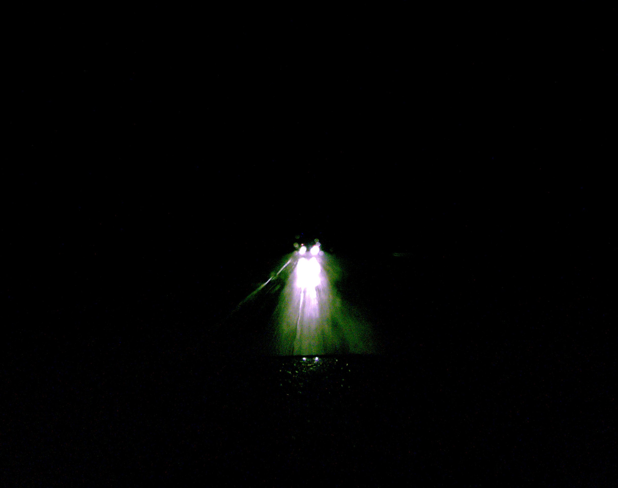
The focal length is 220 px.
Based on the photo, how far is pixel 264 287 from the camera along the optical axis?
338 inches

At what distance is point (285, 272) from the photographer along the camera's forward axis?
13.4 meters

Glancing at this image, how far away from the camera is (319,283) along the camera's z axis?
30.5ft

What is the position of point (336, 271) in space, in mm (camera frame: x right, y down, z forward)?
(1528, 1500, 12778)

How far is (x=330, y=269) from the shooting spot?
46.2ft

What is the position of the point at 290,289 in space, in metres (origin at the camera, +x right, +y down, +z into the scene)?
(-0.75, 1.64, 8.16)

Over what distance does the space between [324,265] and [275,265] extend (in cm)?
384

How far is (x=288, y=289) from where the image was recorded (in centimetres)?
818

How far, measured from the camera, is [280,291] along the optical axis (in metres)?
7.97

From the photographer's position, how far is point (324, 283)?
929 centimetres

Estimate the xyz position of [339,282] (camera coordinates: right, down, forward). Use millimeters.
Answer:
(1277, 1560, 9422)

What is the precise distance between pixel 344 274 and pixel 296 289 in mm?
4418

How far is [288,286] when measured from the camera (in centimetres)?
897

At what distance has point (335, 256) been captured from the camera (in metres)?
25.8

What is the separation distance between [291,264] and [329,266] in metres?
4.22
